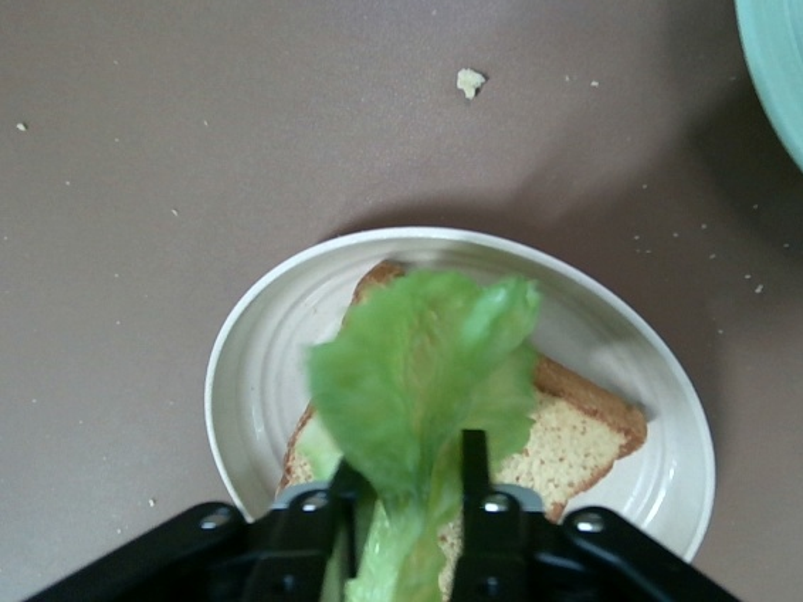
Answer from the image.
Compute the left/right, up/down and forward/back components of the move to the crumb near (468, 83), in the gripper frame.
Right 15 mm; up 117 mm; forward 31 mm.
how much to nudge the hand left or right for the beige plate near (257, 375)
Left 73 mm.
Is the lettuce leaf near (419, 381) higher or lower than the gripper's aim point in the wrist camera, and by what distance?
Up 32 mm.
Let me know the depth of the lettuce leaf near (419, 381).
140 mm.
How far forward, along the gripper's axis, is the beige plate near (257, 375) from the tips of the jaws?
69 mm.
